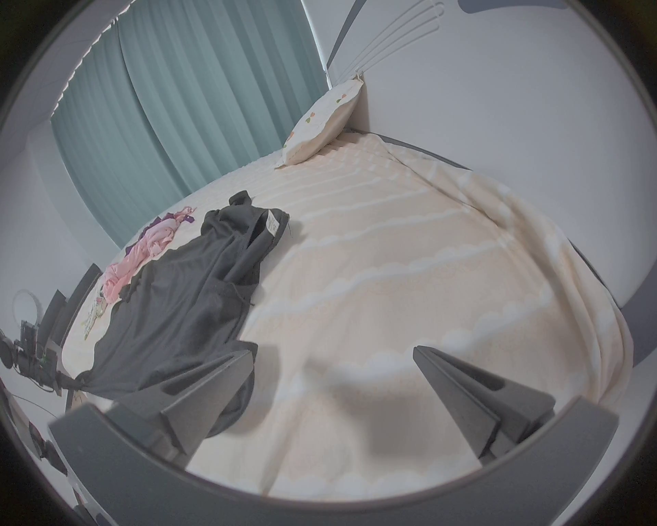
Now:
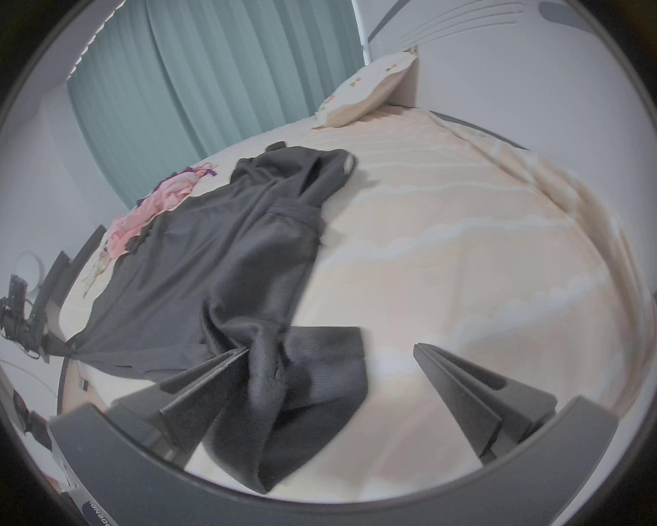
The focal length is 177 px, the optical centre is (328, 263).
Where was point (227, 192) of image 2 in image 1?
[199, 245]
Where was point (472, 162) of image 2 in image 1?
[406, 192]
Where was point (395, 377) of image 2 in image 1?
[282, 402]
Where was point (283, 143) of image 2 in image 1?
[246, 192]
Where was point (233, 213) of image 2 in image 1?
[201, 270]
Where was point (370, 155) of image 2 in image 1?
[312, 201]
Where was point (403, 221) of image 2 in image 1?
[314, 277]
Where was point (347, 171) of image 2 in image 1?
[274, 233]
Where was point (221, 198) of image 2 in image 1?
[194, 251]
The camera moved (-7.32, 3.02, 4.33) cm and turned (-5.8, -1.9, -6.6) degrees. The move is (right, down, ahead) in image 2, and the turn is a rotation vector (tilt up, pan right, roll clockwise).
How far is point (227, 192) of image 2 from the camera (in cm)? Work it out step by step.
In image 1: (199, 245)
Lens distortion: too large to triangulate
Depth by eye: about 29.2 cm
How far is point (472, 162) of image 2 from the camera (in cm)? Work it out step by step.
In image 1: (406, 192)
Lens distortion: too large to triangulate
Depth by eye: about 20.5 cm
